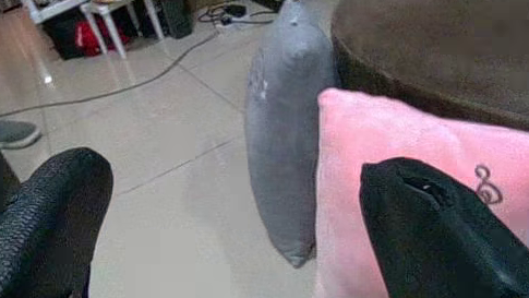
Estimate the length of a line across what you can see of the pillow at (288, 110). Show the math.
True size ≈ 42.7 cm
Edges: (271, 240), (302, 6)
Size in the image = sqrt((302 - 271)^2 + (240 - 6)^2) = 236 px
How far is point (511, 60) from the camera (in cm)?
44.3
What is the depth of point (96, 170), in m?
0.096
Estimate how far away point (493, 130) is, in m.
0.426
